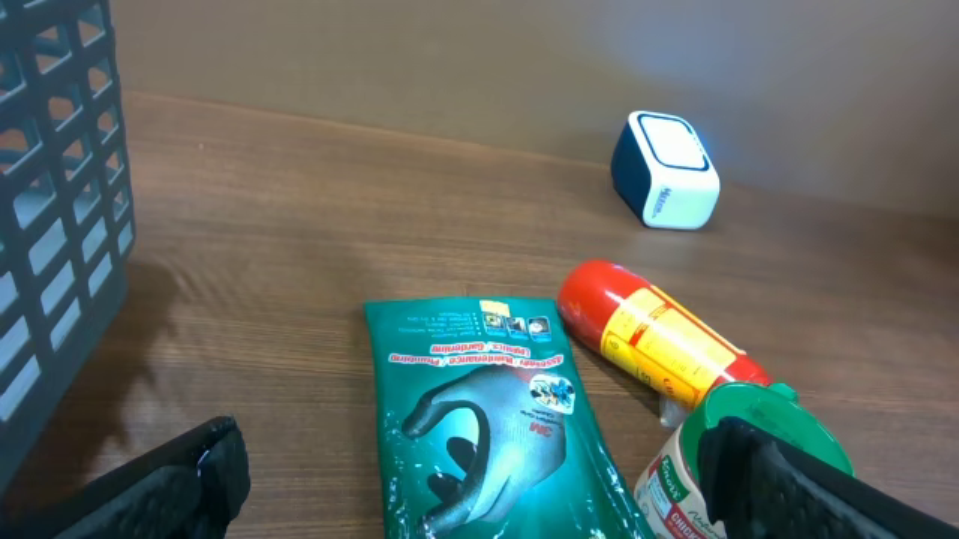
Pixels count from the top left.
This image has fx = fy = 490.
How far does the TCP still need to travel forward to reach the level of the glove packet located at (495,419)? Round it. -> Approx. 14 centimetres.
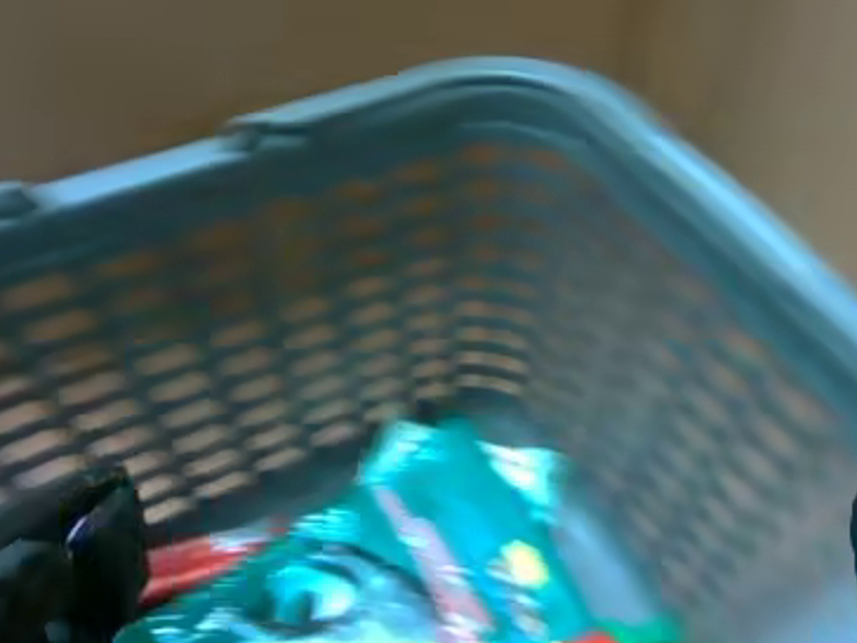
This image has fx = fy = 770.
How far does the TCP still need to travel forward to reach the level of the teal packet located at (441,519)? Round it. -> Approx. 26 centimetres.
